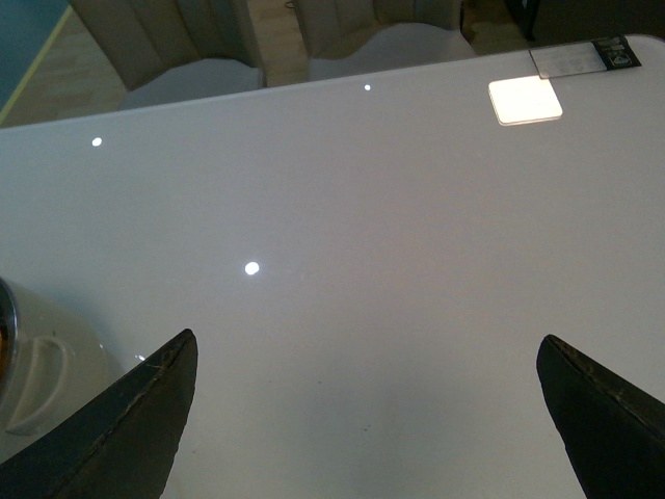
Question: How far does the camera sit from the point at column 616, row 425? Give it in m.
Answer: 0.075

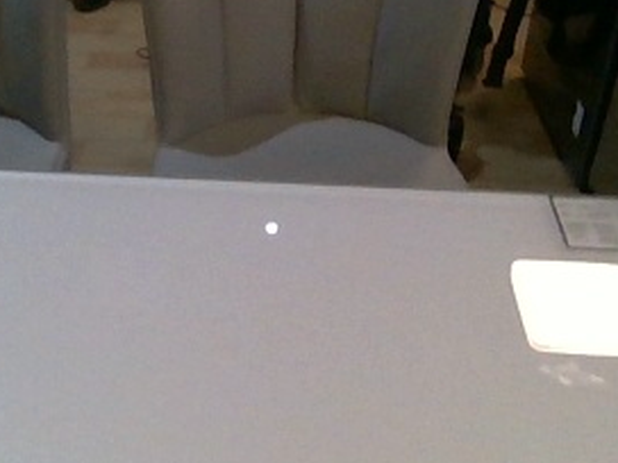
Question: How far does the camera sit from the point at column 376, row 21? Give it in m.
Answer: 1.180

